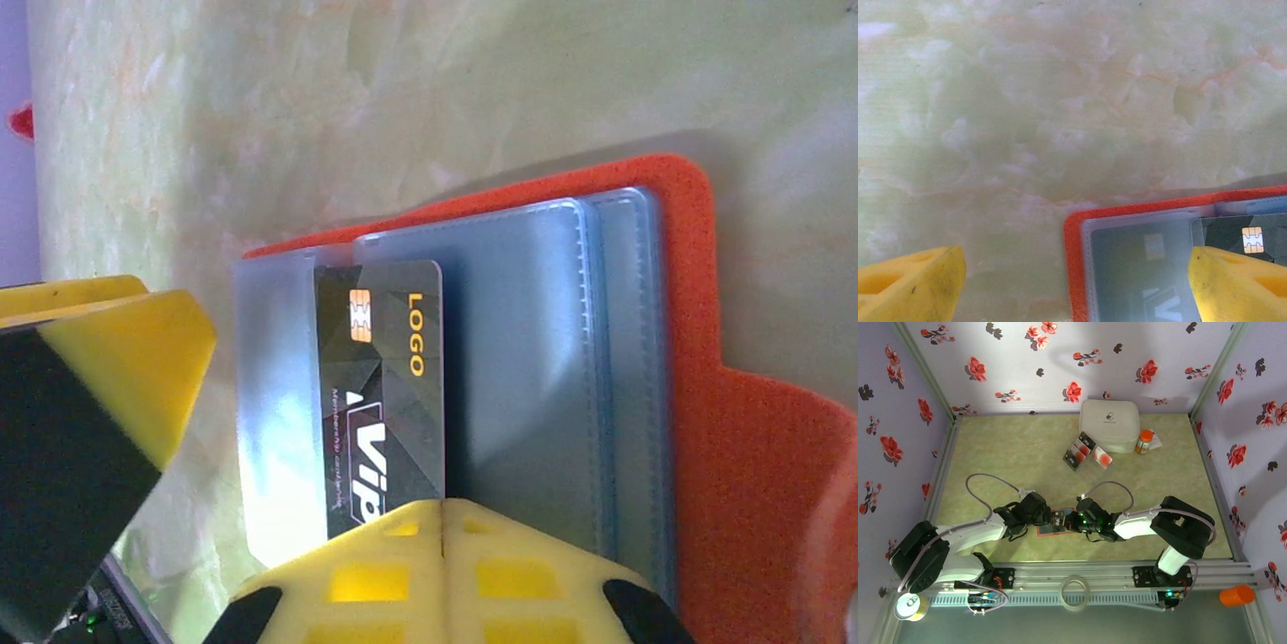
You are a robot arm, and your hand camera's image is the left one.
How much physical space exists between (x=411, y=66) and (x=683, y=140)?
2.59 inches

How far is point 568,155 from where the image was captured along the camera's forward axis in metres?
0.091

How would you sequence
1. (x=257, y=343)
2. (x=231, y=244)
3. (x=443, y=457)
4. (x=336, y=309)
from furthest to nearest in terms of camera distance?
1. (x=231, y=244)
2. (x=257, y=343)
3. (x=336, y=309)
4. (x=443, y=457)

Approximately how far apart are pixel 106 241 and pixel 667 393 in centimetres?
31.7

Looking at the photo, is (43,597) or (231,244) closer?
(43,597)

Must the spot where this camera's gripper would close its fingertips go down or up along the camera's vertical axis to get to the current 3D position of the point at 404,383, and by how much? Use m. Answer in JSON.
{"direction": "up", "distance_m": 0.025}

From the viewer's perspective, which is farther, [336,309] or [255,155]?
[255,155]

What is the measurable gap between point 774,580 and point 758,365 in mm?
30

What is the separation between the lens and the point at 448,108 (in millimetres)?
110

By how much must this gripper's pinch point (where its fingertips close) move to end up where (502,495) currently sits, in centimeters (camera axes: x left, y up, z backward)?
(-1.1, 0.6, 0.0)

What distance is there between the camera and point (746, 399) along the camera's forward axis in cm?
7.2

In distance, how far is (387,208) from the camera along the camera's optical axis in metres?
0.125

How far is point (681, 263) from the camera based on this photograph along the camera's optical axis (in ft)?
0.251

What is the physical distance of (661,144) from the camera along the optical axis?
8.0 centimetres

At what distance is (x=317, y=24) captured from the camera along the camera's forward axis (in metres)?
0.141

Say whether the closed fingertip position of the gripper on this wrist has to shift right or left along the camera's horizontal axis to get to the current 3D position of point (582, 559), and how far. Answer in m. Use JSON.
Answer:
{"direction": "right", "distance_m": 0.018}

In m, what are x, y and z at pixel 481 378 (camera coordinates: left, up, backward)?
(-0.009, -0.010, -0.094)

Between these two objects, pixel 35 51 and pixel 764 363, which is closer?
pixel 764 363

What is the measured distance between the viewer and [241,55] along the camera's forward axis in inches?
6.79

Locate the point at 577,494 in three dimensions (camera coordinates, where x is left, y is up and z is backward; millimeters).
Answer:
(-23, -27, -82)

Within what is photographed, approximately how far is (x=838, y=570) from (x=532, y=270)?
0.187 feet

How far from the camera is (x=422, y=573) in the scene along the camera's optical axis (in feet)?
0.219

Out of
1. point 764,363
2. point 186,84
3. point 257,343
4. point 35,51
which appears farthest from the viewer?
point 35,51

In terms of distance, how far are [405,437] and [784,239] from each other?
0.070 meters

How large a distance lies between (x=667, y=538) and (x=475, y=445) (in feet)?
0.113

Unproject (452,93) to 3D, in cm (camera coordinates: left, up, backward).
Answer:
(-0.4, 4.8, -10.9)

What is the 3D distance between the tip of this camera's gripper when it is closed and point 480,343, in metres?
0.034
